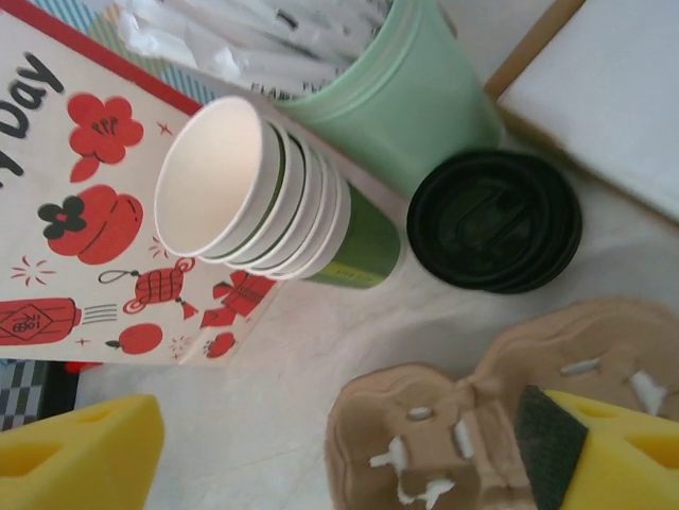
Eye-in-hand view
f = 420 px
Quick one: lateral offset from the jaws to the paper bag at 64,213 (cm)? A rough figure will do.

Left 16cm.

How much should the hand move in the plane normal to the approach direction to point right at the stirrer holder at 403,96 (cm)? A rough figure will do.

Right 4cm, up 5cm.

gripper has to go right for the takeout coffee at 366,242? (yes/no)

Yes.

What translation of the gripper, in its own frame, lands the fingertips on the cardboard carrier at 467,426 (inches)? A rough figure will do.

Right 3in, down 5in, forward 4in.

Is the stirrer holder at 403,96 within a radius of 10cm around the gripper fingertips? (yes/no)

No.

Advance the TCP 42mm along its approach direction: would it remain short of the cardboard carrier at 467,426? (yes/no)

Yes.

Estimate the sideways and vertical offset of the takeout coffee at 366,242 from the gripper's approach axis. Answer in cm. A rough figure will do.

Right 2cm, down 5cm.

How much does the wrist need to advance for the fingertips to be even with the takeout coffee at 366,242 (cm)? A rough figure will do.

Roughly 19cm.

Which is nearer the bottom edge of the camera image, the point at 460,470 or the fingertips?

The point at 460,470.

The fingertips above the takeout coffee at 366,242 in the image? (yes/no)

No.

